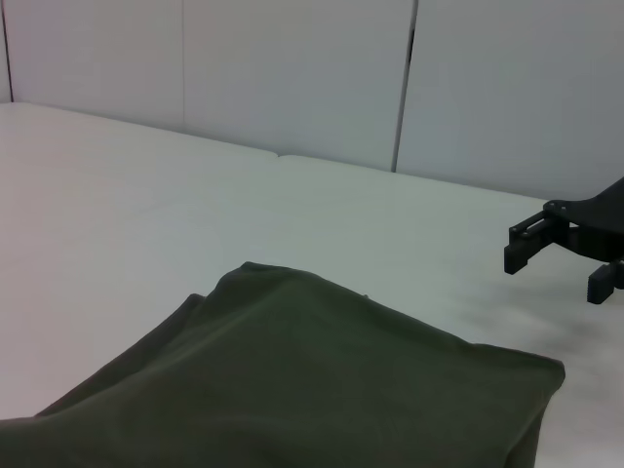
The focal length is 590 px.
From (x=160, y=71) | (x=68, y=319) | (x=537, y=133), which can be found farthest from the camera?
(x=160, y=71)

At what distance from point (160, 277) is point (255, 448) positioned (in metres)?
0.219

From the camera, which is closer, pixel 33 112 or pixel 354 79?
pixel 354 79

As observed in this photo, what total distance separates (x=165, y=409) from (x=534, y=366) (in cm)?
24.8

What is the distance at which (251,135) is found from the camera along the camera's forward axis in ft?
3.166

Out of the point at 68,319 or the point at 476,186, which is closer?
the point at 68,319

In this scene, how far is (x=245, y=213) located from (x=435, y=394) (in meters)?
0.355

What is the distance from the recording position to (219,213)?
663mm

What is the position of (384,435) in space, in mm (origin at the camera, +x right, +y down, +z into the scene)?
(45, 113, 341)

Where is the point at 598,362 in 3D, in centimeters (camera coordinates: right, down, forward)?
(20.9, 8.9, 42.8)

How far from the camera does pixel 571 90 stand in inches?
29.63

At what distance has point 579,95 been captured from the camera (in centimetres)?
75.1

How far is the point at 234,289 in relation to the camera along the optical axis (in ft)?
1.597

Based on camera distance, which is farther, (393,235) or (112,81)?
(112,81)

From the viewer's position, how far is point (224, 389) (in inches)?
14.29

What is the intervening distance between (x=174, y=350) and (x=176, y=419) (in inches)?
2.79

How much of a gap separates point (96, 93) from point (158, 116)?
0.423ft

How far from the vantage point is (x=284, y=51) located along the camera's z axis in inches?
35.22

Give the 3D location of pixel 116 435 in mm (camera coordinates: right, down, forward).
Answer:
(-101, 106, 320)

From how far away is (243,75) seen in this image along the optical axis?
0.935 metres

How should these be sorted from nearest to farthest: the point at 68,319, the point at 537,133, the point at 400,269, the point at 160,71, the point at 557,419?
the point at 557,419 → the point at 68,319 → the point at 400,269 → the point at 537,133 → the point at 160,71

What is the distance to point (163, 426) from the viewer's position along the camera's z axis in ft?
1.085

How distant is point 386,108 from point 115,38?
48.0cm
